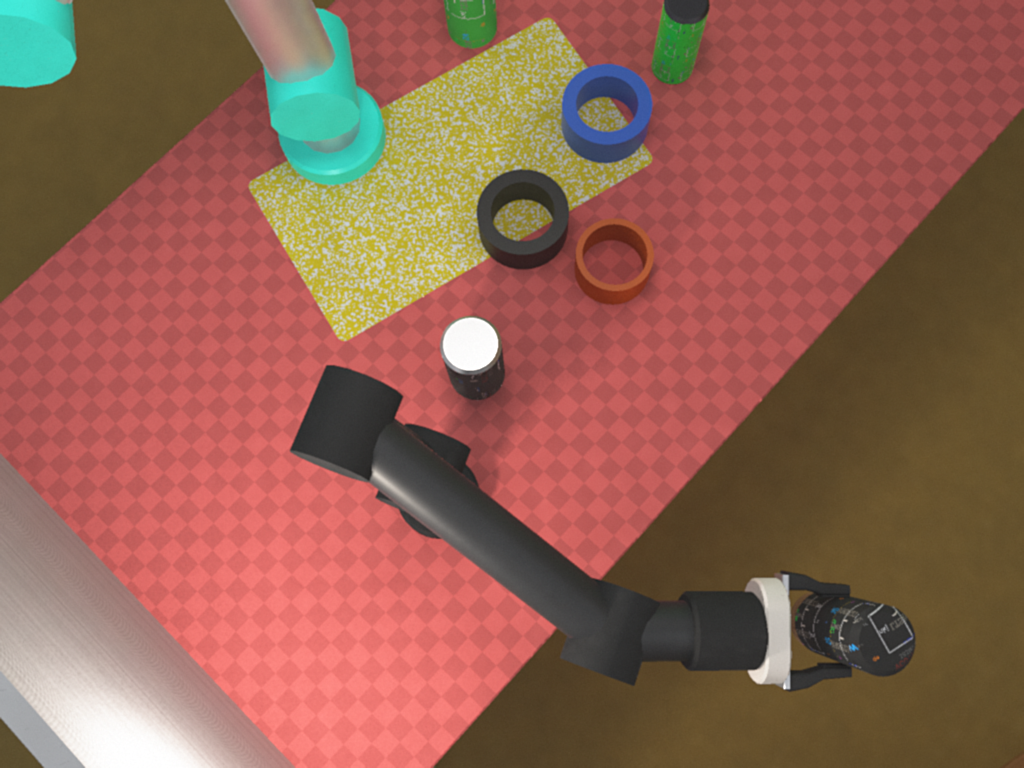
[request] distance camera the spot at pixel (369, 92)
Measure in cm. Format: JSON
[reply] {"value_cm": 125.4}
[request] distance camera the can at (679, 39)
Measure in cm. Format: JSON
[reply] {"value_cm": 114.9}
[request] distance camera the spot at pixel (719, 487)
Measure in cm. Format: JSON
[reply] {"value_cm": 178.2}
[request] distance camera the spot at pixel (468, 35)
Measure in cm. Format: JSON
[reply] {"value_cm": 123.3}
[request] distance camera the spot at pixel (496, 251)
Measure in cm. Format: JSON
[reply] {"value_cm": 115.7}
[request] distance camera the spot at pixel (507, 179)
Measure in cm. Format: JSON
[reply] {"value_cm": 116.5}
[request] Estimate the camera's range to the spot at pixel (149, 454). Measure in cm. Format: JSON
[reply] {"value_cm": 114.0}
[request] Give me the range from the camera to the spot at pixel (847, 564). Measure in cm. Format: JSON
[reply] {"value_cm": 174.1}
